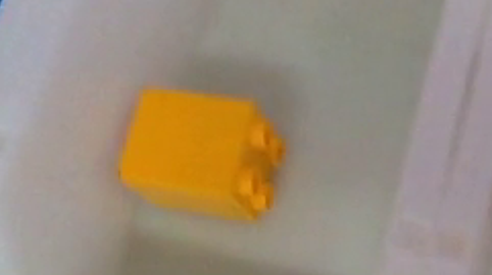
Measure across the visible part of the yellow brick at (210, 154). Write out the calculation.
Actual size ~ 5.0 cm
Endpoints: (125, 140), (278, 166)
Size in pixels = sqrt((278 - 125)**2 + (166 - 140)**2) = 155 px
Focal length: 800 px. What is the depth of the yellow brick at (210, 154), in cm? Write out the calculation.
Distance = focal length * actual size / size in pixels = 800 * 5.0 / 155 = 25.8 cm
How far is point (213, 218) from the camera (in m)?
0.273
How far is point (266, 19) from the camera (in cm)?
29.3
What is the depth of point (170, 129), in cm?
24.9
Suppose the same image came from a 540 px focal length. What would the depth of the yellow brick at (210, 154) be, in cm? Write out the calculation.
Distance = focal length * actual size / size in pixels = 540 * 5.0 / 155 = 17.4 cm
